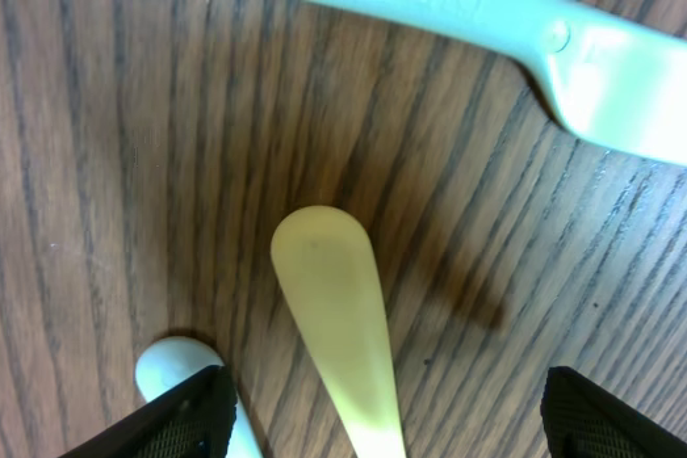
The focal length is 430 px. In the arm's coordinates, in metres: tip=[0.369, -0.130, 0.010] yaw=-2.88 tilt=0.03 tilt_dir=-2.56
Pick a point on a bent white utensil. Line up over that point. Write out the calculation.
Bent white utensil: pixel (657, 97)
Going straight down, the gripper lands at: (379, 352)
Error right in the image: about 0.054 m
Error up in the image: about 0.062 m
Image right, in the arm's axes = (cos(yaw), sin(yaw)) = (cos(-2.88), sin(-2.88)) = (-0.966, -0.259)
Image up, in the arm's axes = (-sin(yaw), cos(yaw)) = (0.259, -0.966)
Move = error right * image right + error up * image up = 0.054 * (-0.966, -0.259) + 0.062 * (0.259, -0.966) = (-0.036, -0.074) m
New position = tip + move = (0.369, -0.130) + (-0.036, -0.074) = (0.333, -0.204) m
Distance to move = sqrt((-0.036)^2 + (-0.074)^2) = 0.082 m
Lined up to begin with (within 0.02 m)? 0.082 >= 0.02, so no
